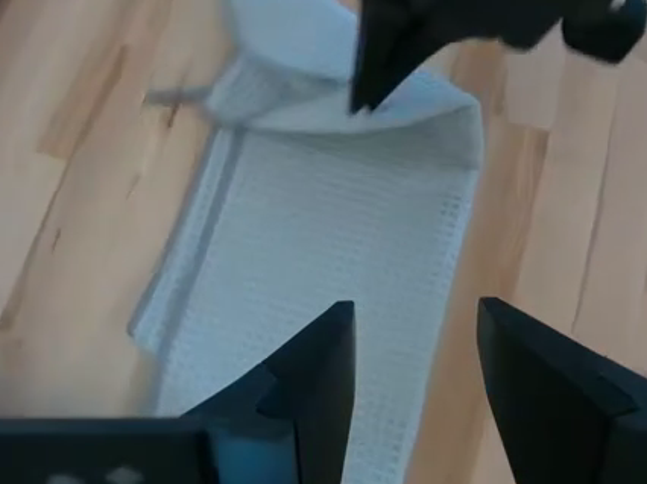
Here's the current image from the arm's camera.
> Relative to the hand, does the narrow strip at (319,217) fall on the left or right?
Left.
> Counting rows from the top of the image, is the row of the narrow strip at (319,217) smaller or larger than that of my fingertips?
Smaller.
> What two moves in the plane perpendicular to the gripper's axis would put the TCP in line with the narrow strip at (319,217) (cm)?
Left by 4.3 cm; down by 4.4 cm.
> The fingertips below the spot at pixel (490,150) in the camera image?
Yes.
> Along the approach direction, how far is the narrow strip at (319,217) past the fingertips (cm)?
Around 21.3 cm.
